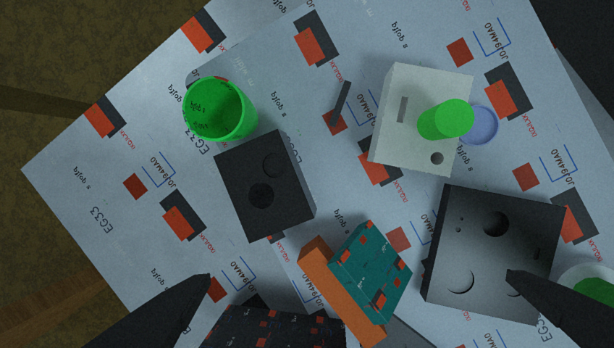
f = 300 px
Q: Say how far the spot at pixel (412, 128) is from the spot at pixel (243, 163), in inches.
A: 8 inches
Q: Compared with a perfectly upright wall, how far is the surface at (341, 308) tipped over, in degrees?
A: 90°
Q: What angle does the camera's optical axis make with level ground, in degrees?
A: 84°
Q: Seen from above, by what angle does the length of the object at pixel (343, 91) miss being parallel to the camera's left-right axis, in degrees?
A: 70°
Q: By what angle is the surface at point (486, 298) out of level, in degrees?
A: 0°
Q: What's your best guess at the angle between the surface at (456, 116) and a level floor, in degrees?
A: 0°
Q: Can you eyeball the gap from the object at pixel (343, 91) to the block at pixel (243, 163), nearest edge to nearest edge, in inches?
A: 2 inches
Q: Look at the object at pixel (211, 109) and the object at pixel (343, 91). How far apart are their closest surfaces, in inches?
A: 4 inches
